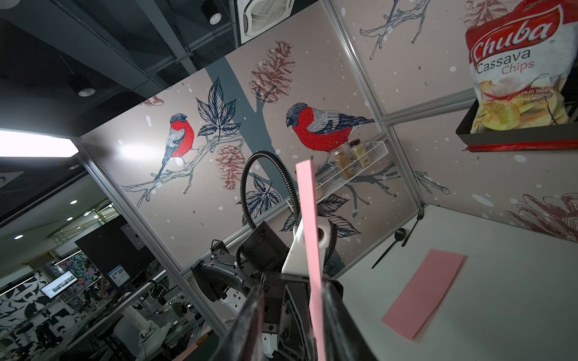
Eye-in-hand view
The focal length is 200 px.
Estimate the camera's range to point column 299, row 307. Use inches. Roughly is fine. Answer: 8
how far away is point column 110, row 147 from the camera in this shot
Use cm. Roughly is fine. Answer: 69
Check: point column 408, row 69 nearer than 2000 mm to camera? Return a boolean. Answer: True
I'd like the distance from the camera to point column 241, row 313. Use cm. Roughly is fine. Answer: 8
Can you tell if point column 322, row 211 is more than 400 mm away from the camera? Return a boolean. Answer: True
